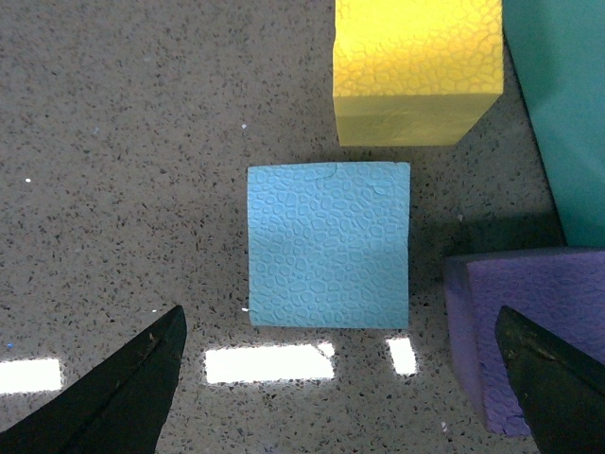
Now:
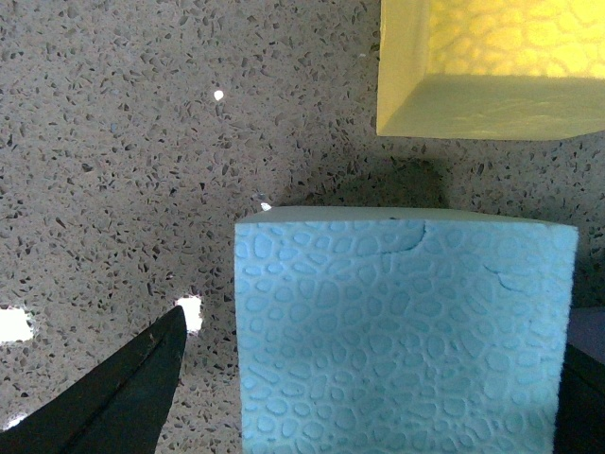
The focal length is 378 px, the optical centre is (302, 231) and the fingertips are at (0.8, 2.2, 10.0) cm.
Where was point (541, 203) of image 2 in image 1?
[448, 185]
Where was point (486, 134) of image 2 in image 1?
[405, 141]
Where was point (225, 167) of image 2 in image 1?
[247, 168]
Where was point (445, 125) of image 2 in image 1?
[373, 133]
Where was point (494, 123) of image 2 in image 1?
[399, 130]
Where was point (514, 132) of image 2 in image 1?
[419, 138]
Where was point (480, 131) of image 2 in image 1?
[399, 138]
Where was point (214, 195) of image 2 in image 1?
[239, 185]
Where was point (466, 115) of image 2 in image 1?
[377, 124]
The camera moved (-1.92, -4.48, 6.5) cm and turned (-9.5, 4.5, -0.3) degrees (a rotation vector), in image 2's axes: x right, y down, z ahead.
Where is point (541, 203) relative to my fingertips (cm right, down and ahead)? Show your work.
In image 1: (448, 185)
Lens distortion: small
Without the rotation = (448, 185) rotated by (9.5, -4.5, 0.3) degrees = (419, 122)
Parallax in x = 419 - 541 = -122 px
Pixels from centre = 419 - 302 = 117 px
Depth = (focal length * move right - pixels from centre * move ahead) / parallax = (378 * (-1.92) - 117 * 6.5) / (-122) = (-725.76 - 760.5) / (-122) = -1486.26 / (-122) = 12.2 cm
Right of the camera = (x - centre x) * depth / focal length = (541 - 302) * 12.2 / 378 = 7.7 cm
Down from the camera = (y - centre y) * depth / focal length = (203 - 231) * 12.2 / 378 = -0.9 cm
From the fingertips = (right, down, depth) - fingertips = (7.7, -0.9, 12.2) - (0.8, 2.2, 10.0) = (6.9, -3.1, 2.2) cm
Would closing now pinch that exact spot? no
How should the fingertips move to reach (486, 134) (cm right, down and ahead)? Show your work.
In image 1: (405, 141)
Lens distortion: small
Without the rotation = (405, 141) rotated by (9.5, -4.5, 0.3) degrees = (379, 74)
Parallax in x = 379 - 486 = -107 px
Pixels from centre = 379 - 302 = 77 px
Depth = (focal length * move right - pixels from centre * move ahead) / parallax = (378 * (-1.92) - 77 * 6.5) / (-107) = (-725.76 - 500.5) / (-107) = -1226.26 / (-107) = 11.5 cm
Right of the camera = (x - centre x) * depth / focal length = (486 - 302) * 11.5 / 378 = 5.6 cm
Down from the camera = (y - centre y) * depth / focal length = (134 - 231) * 11.5 / 378 = -3.0 cm
From the fingertips = (right, down, depth) - fingertips = (5.6, -3.0, 11.5) - (0.8, 2.2, 10.0) = (4.8, -5.2, 1.5) cm
Would closing now pinch that exact spot? no
